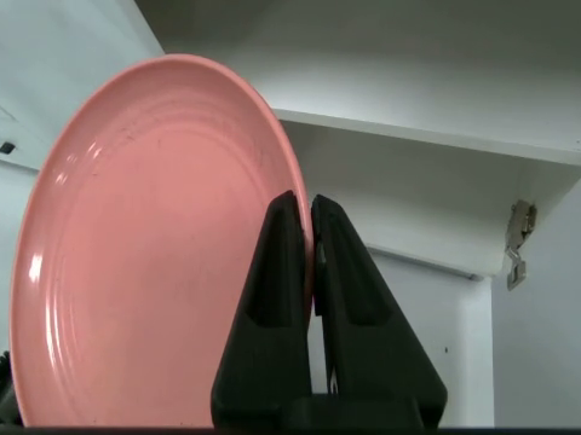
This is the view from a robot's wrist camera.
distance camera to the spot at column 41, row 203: 7.6 in.
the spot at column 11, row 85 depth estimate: 17.9 in.
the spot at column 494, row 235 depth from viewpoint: 22.1 in.
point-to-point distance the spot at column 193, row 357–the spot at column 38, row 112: 19.9 in.
